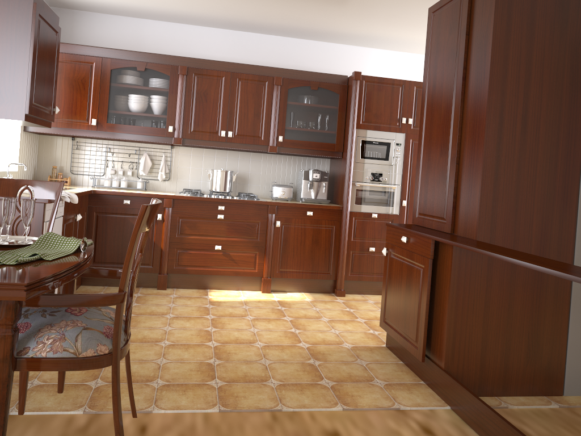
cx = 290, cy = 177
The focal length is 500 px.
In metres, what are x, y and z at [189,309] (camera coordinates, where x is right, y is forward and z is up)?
(-0.75, 3.74, -0.98)

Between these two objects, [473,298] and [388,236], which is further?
[388,236]

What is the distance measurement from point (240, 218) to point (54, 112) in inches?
68.3

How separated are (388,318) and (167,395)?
141 centimetres

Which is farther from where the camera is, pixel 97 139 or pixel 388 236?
pixel 97 139

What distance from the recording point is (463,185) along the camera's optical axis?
2.70m

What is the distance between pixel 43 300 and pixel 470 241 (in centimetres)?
190

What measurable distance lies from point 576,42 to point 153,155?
11.9 feet

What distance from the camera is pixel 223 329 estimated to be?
333 cm

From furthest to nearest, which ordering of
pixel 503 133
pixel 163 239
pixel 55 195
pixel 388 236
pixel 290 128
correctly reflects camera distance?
pixel 290 128 > pixel 163 239 > pixel 388 236 > pixel 503 133 > pixel 55 195

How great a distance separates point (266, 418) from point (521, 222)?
1.58 meters

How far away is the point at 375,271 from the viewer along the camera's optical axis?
466cm

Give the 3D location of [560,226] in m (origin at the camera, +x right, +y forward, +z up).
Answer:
(1.42, 2.63, -0.26)

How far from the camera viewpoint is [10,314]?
47.3 inches

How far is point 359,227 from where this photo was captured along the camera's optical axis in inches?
182

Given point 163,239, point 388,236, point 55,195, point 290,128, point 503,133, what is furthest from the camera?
point 290,128

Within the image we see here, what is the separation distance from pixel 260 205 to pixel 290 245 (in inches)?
17.9

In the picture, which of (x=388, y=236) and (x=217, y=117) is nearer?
(x=388, y=236)

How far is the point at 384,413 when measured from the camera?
91.3 inches

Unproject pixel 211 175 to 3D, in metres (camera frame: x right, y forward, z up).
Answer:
(-0.73, 4.62, 0.02)

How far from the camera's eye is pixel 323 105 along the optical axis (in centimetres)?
467

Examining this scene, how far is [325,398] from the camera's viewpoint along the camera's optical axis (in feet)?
7.89

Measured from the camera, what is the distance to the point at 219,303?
3.98 metres
